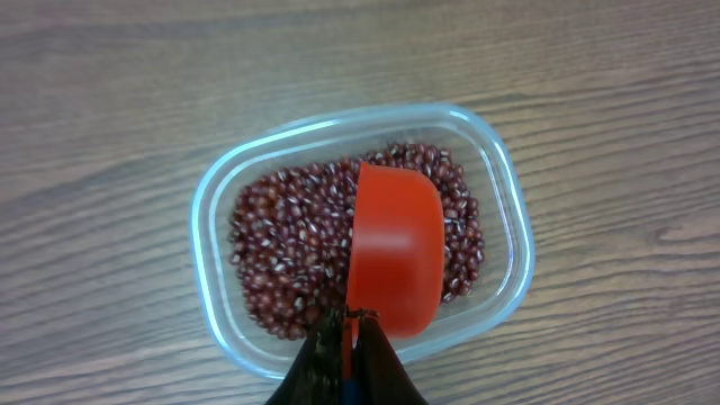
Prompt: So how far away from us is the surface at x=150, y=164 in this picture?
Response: About 236 mm

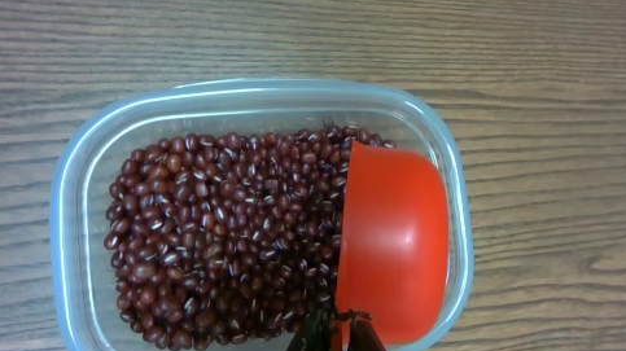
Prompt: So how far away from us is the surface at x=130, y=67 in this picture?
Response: About 228 mm

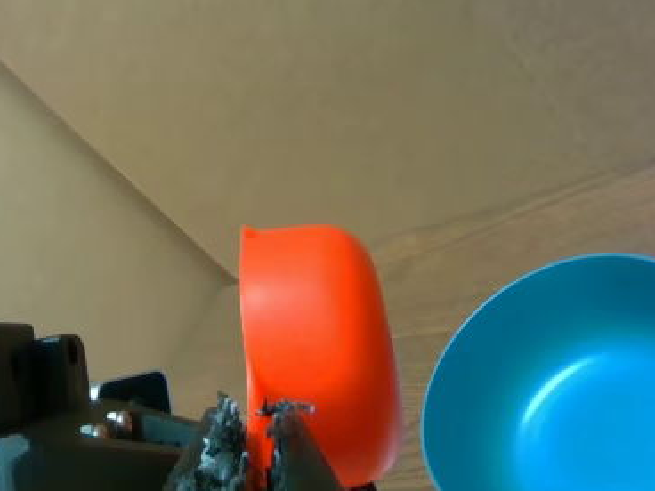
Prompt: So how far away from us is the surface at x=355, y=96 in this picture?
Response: About 600 mm

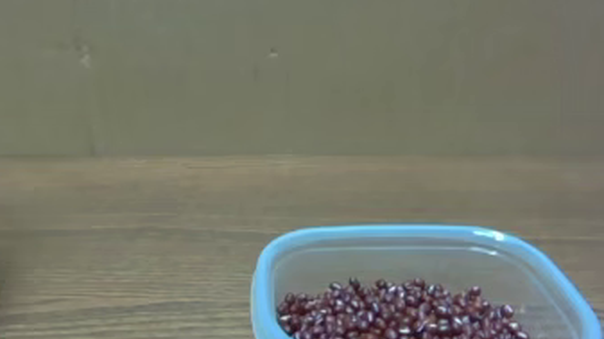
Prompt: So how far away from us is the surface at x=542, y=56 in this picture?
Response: About 604 mm

